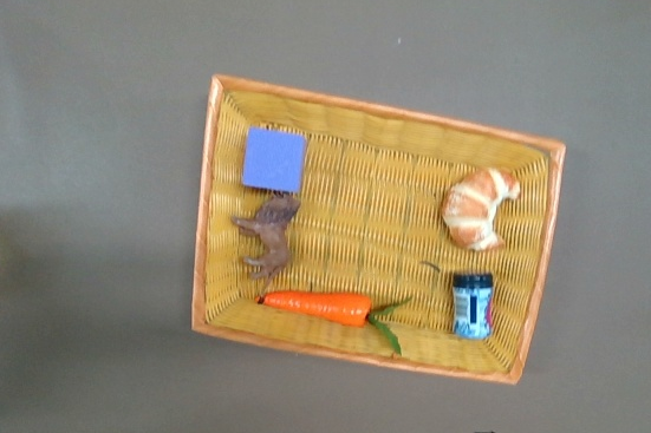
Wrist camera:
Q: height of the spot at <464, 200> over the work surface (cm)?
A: 3.4
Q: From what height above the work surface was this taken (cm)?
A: 57.5
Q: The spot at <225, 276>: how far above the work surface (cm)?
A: 2.8
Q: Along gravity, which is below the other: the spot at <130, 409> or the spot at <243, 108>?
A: spot at <130, 409>
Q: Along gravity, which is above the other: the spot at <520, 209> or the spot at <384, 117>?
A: spot at <384, 117>
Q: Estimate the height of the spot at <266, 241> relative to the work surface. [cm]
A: 2.5
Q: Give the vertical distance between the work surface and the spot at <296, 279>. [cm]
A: 0.0
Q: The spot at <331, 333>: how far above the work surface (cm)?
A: 3.2
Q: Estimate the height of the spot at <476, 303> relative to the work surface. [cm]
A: 3.8
